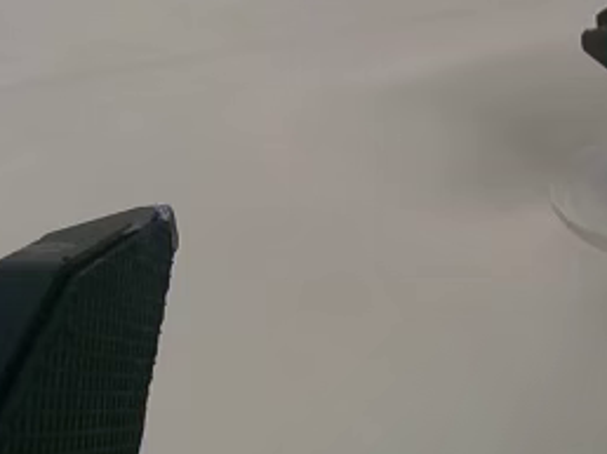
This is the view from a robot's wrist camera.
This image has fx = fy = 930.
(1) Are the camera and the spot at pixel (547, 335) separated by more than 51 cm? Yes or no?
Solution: no
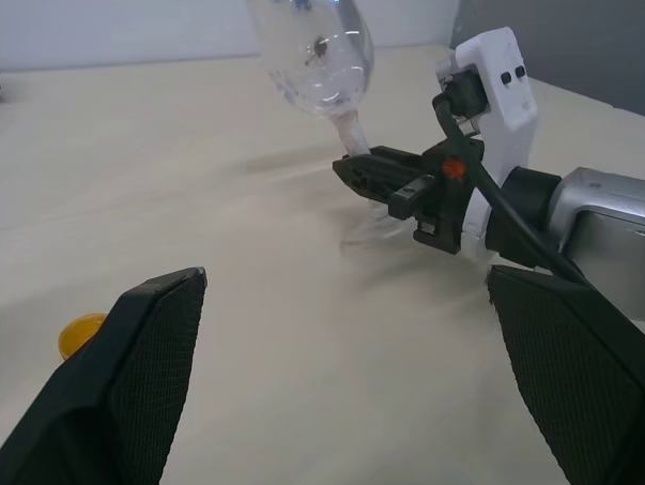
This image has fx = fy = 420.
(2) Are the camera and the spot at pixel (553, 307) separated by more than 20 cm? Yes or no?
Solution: no
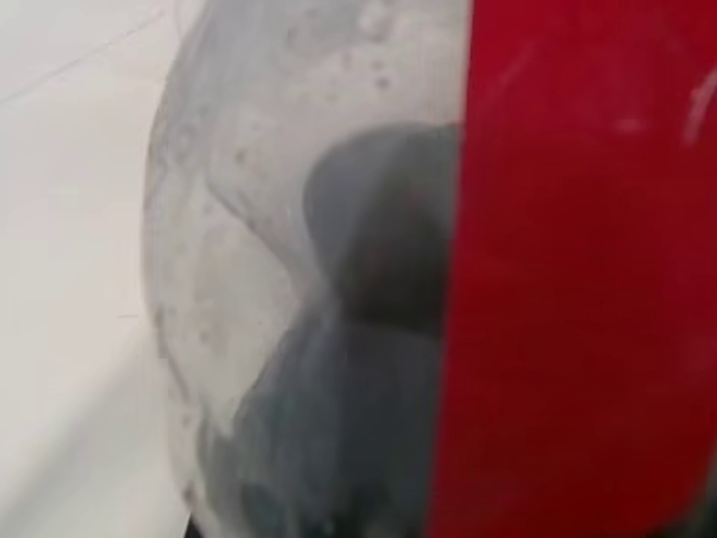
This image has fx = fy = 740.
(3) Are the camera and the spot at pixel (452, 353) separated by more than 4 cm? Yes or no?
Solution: yes
